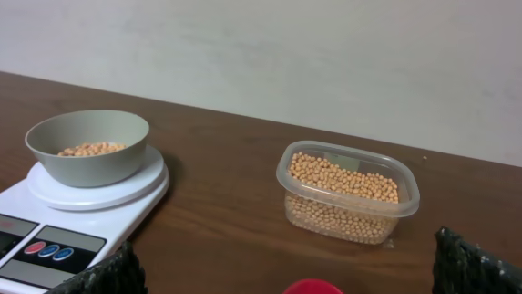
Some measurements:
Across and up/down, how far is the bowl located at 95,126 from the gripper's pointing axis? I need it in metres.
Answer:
The in-plane displacement from the gripper axis to the bowl located at 95,126 amounts to 0.235 m left and 0.041 m down.
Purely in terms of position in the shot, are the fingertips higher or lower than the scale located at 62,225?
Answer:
In the shot, the fingertips appear lower than the scale located at 62,225.
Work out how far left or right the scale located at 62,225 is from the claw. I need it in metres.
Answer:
The side offset from the fingertips to the scale located at 62,225 works out to 0.215 m left.
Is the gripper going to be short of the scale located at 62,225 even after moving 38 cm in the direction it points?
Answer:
no
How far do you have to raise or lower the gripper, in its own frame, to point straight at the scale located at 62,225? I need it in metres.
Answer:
In the gripper's frame, the vertical correction needed to align with the scale located at 62,225 is 0.104 m down.
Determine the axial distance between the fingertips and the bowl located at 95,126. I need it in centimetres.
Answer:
Ignoring sideways offset, the bowl located at 95,126 is ahead of the fingertips along the gripper's axis by 28.3 cm.
